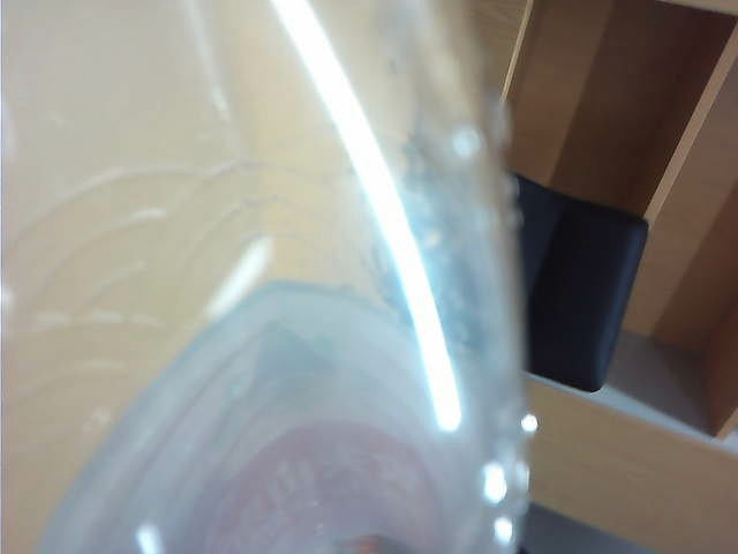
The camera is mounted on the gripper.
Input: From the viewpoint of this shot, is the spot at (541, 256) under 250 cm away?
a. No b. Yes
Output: b
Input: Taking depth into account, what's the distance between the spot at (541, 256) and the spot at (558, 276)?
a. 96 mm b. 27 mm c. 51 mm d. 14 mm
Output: c
